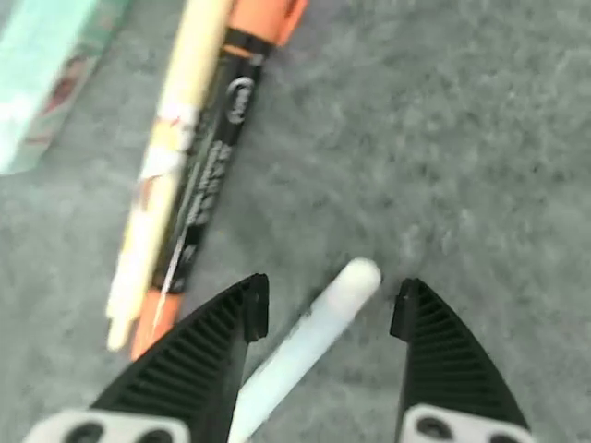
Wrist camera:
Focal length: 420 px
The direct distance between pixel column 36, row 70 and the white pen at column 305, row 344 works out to 10.7cm.
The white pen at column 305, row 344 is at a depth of 12.8cm.
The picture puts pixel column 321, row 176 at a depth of 12.3cm.
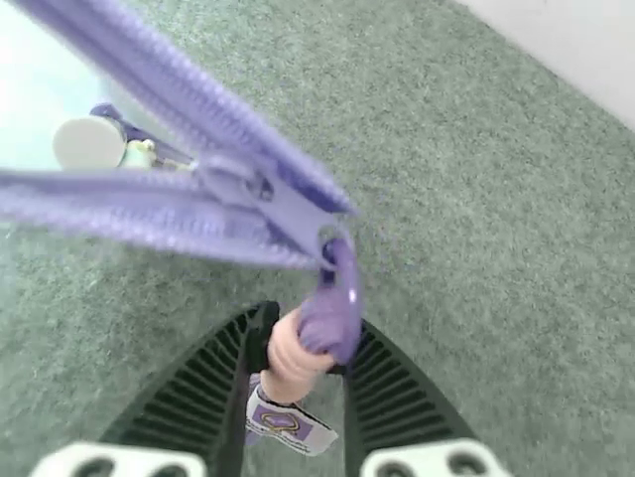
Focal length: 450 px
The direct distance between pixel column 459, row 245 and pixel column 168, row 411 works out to 22.9cm.
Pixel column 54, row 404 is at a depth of 21.6cm.
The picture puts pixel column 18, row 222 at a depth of 24.9cm.
